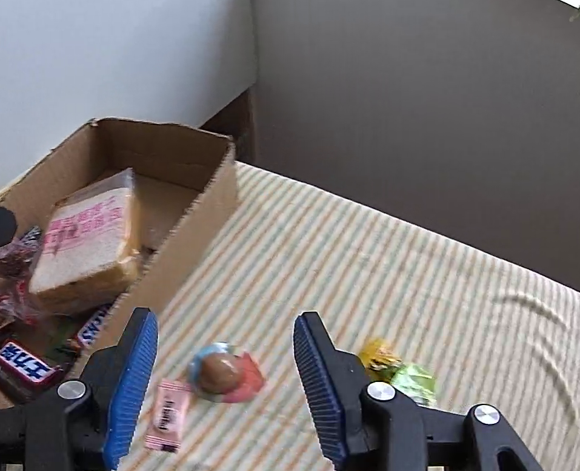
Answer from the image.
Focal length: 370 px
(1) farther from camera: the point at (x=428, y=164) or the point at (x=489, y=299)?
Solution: point at (x=428, y=164)
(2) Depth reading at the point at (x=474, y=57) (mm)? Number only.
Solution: 511
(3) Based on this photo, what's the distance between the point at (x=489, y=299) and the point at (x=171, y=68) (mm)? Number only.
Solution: 518
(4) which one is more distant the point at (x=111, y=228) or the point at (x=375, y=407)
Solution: point at (x=111, y=228)
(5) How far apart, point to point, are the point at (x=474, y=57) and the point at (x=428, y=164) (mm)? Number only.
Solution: 239
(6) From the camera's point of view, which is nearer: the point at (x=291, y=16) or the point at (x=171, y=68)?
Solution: point at (x=171, y=68)
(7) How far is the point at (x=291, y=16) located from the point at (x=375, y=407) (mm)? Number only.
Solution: 691
